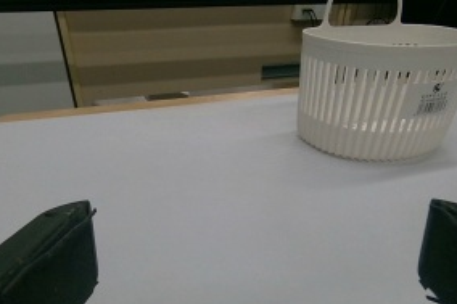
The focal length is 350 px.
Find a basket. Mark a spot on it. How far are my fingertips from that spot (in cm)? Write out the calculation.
Where the fingertips would meet: at (249, 216), depth ≈ 11.4 cm
Basket: at (385, 74), depth ≈ 27.3 cm
Forward = object depth - fingertip depth = 27.3 - 11.4 = 15.9 cm
Right of the fingertips ≈ 12.1 cm
Down from the fingertips ≈ -10.1 cm
Distance = √(forward² + right² + down²) = √(15.9² + 12.1² + (-10.1)²) = 22.4 cm
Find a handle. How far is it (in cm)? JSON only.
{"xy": [325, 21], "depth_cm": 33.9}
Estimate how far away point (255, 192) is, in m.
0.278
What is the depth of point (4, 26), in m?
1.164
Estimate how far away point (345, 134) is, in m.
0.311
